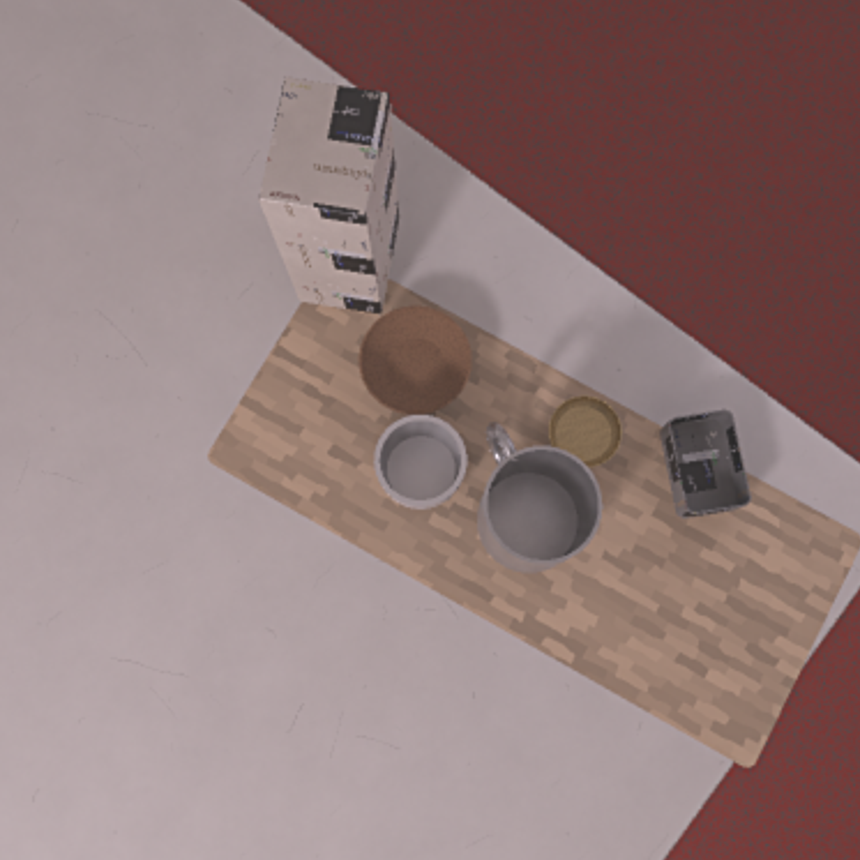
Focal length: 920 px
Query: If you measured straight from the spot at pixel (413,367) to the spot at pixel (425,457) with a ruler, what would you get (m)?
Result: 0.08
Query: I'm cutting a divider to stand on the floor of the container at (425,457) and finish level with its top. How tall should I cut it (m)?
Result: 0.04
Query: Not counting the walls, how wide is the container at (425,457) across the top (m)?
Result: 0.07
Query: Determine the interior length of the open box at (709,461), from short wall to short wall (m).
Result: 0.08
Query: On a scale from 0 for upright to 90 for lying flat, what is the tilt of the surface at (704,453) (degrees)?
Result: 90
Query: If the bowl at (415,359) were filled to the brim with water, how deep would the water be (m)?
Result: 0.02
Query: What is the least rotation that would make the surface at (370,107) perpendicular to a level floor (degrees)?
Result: 90
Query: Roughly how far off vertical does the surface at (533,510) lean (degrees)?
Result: 90
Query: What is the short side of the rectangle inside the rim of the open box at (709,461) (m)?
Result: 0.05
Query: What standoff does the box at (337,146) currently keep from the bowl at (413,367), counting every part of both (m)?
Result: 0.01
